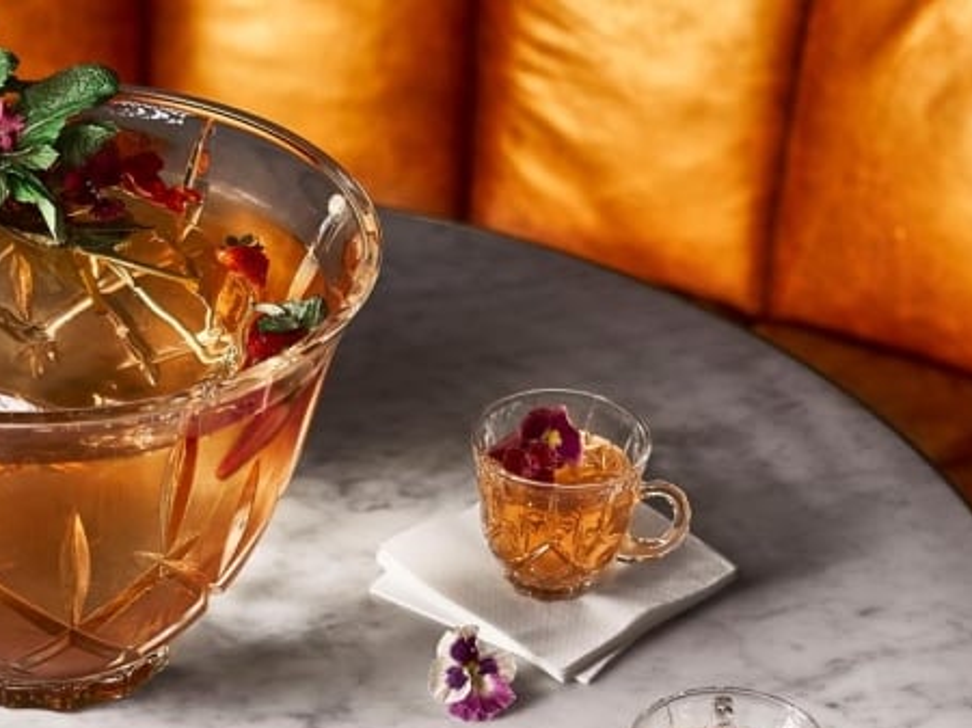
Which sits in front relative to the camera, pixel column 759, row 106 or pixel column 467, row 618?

pixel column 467, row 618

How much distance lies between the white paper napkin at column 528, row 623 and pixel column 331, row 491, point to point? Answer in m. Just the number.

0.14

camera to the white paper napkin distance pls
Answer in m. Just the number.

1.42

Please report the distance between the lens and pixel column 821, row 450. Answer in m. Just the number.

1.55

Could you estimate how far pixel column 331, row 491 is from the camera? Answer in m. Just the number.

1.52

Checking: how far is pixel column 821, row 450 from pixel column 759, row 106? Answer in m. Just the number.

0.50

